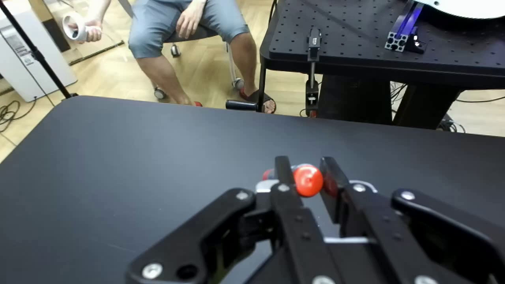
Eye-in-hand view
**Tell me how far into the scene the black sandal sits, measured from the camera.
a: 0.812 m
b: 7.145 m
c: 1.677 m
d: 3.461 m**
c: 1.677 m

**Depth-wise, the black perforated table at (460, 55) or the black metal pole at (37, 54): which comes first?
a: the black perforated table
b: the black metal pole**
a: the black perforated table

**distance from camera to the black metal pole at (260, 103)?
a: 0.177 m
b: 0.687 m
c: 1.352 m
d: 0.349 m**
b: 0.687 m

